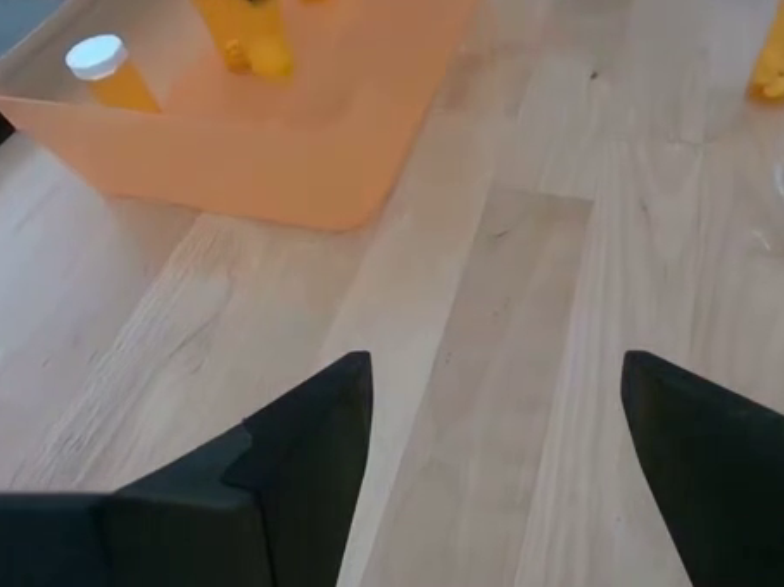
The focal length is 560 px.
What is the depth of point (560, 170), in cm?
26.9
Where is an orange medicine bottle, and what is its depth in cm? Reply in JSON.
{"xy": [781, 71], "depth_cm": 26.8}
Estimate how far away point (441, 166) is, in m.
0.279
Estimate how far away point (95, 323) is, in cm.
24.6
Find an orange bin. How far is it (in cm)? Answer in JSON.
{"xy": [282, 152], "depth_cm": 21.5}
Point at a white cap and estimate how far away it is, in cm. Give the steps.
Pixel: (97, 54)
Opposite edges: (72, 70), (122, 44)
Size in the image = sqrt((122 - 72)^2 + (70 - 44)^2) = 56 px
Actual size ≈ 2.5 cm
Depth = focal length * actual size / size in the image = 560 * 2.5 / 56 = 25.0 cm
